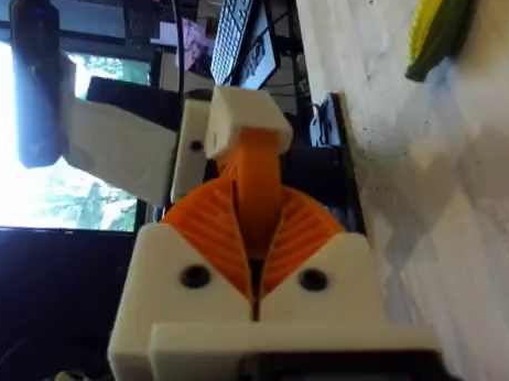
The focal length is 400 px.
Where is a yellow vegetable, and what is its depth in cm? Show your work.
Pixel: (442, 24)
Opposite edges: (413, 22), (457, 37)
Size in pixels = sqrt((457 - 413)^2 + (37 - 22)^2) = 46 px
True size ≈ 3.2 cm
Distance = focal length * true size / size in pixels = 400 * 3.2 / 46 = 27.8 cm
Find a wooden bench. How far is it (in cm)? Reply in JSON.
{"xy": [504, 205], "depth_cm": 24.2}
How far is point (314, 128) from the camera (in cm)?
52.4
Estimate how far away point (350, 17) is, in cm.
47.8
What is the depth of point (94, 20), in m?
2.968
